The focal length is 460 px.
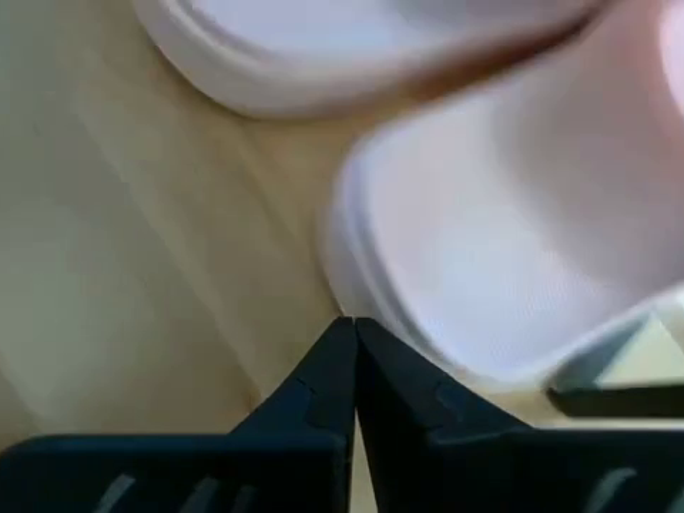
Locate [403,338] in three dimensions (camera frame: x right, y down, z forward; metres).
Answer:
(0.014, 0.019, 0.110)

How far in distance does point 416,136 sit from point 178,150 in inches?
2.57

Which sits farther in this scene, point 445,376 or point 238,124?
point 238,124

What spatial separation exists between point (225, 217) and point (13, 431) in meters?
0.07

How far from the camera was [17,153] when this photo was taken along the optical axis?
0.10 meters

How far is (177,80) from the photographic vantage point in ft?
0.41

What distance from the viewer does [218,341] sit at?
0.11 metres

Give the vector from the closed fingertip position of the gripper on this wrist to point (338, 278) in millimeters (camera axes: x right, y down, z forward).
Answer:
(-5, -13, 11)

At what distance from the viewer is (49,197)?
0.338 feet

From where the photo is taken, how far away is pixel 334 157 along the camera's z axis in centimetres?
13.5

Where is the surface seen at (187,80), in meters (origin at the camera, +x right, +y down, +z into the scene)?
(-0.043, -0.049, 0.124)

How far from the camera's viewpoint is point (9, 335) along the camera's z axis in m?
0.09

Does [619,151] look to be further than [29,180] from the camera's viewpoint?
Yes

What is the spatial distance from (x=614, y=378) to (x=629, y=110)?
8.7cm

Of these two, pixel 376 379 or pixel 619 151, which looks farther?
pixel 619 151

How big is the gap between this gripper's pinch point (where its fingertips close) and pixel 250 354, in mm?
26

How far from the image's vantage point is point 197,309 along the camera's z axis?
0.11 meters

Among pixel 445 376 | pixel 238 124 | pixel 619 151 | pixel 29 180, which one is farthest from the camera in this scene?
pixel 619 151

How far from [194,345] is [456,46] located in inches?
4.73

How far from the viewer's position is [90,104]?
0.372 feet

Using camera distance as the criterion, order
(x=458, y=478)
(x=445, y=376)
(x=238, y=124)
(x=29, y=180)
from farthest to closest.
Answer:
(x=238, y=124), (x=29, y=180), (x=445, y=376), (x=458, y=478)

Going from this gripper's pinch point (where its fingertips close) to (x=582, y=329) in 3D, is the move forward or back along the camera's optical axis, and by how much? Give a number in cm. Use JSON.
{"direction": "forward", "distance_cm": 2.5}

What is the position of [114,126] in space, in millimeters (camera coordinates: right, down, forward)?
(-58, -33, 114)

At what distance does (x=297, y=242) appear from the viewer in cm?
12.3

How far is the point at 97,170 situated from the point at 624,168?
158 mm

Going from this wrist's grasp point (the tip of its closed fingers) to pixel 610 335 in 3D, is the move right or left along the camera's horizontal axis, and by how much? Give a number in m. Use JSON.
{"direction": "right", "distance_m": 0.083}

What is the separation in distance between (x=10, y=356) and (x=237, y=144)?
0.07 m
